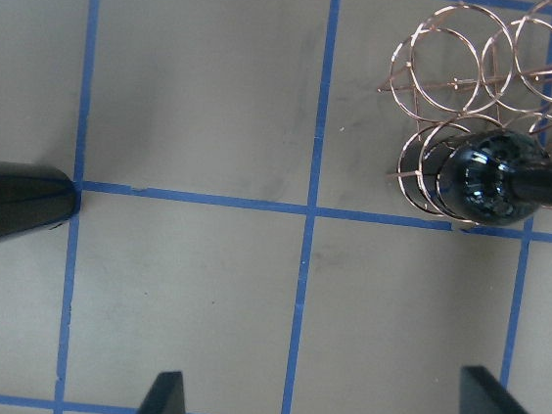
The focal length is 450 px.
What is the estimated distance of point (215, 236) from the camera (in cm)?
48.0

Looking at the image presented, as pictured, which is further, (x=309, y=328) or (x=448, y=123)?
(x=309, y=328)

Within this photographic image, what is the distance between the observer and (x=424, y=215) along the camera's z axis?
1.578 feet

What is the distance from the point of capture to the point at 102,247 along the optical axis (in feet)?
1.573

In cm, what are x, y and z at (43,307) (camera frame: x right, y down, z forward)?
(-24.5, 10.7, 48.3)

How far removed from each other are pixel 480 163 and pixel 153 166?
315 mm

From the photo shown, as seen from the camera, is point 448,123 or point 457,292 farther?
point 457,292

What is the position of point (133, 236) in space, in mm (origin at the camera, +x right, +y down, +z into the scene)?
(-149, 31, 479)

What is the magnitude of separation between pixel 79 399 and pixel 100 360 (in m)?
0.049

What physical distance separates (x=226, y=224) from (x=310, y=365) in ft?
0.588

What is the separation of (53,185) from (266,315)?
0.814 feet

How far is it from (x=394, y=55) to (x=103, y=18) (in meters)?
0.297

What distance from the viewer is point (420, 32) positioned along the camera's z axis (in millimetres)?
461

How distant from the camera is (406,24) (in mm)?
467

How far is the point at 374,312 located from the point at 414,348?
0.061 m

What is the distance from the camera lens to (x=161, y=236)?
1.573 feet

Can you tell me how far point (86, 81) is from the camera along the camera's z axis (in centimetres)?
46.7

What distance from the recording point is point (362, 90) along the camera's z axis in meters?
0.471

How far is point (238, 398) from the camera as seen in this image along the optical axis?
493 mm

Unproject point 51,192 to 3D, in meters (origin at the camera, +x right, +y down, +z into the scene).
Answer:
(-0.206, -0.013, 0.421)
